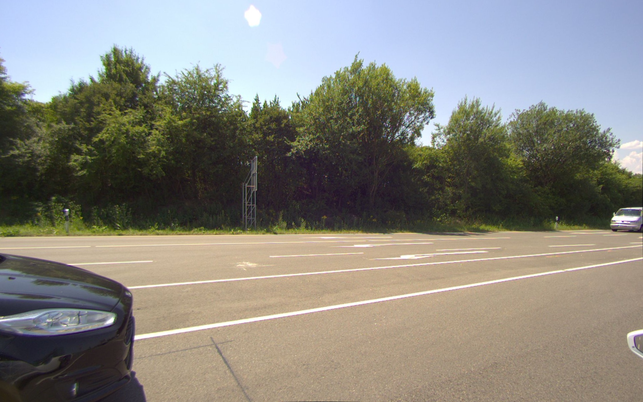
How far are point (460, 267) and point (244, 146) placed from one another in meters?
17.6

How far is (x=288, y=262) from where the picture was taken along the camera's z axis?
8.46 meters

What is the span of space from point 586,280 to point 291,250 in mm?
7384

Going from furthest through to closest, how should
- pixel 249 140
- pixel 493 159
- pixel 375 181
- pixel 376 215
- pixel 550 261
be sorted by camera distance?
pixel 493 159 → pixel 375 181 → pixel 376 215 → pixel 249 140 → pixel 550 261

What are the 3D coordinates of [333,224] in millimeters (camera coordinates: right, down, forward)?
(589, 1315, 21145)

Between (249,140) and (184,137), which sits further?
(249,140)

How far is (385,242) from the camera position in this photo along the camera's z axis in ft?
43.3

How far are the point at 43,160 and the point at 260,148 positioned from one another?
1226 cm

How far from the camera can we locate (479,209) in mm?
32127

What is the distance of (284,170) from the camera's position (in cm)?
2197

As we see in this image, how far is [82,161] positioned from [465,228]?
23878mm

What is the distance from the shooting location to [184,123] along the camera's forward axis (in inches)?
760

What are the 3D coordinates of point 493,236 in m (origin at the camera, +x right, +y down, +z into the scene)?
(8.47, 1.59, 16.46)

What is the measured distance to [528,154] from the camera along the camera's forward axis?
3779 centimetres

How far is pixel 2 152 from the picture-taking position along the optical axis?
1747cm

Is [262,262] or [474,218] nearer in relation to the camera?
[262,262]

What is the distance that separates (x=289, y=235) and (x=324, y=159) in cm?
792

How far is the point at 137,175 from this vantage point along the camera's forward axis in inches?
803

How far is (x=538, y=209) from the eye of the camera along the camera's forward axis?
3430 centimetres

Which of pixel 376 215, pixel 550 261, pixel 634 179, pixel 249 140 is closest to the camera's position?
pixel 550 261

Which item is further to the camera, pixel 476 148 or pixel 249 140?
pixel 476 148

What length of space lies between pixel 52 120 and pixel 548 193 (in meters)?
43.1

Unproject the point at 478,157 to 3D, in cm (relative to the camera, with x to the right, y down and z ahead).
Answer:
(1273, -363, 2722)
